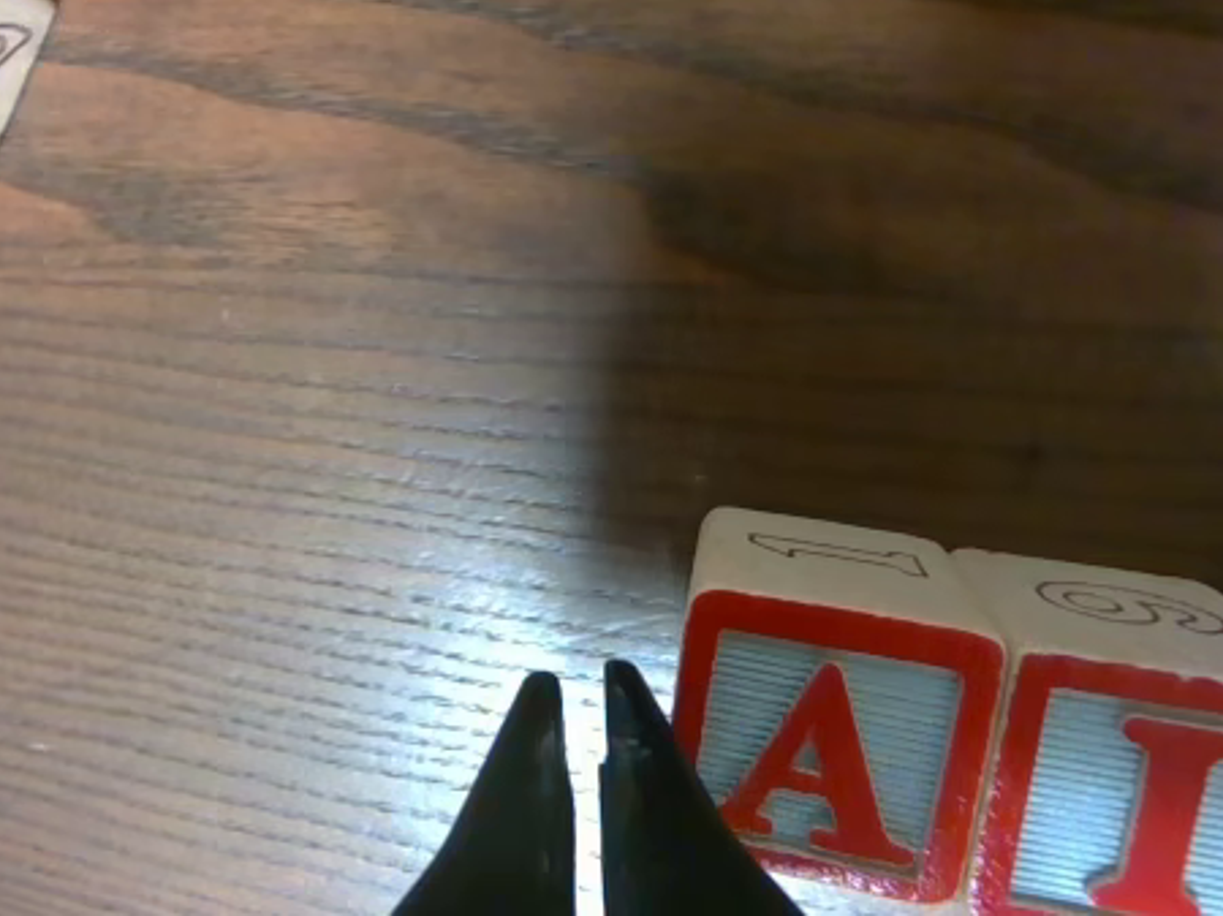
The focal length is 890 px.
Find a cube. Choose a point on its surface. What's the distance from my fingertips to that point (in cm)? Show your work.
Where the fingertips would meet: at (555, 746), depth: about 9.5 cm
Cube: at (841, 653), depth: about 8.3 cm
Ahead = object depth - fingertip depth = 8.3 - 9.5 = -1.2 cm
Right of the fingertips: about 2.7 cm
Down from the fingertips: about -1.3 cm
Distance = sqrt(ahead^2 + right^2 + down^2) = sqrt((-1.2)^2 + 2.7^2 + (-1.3)^2) = 3.2 cm
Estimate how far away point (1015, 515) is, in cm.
10.7
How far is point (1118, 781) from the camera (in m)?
0.08
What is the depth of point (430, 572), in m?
0.12
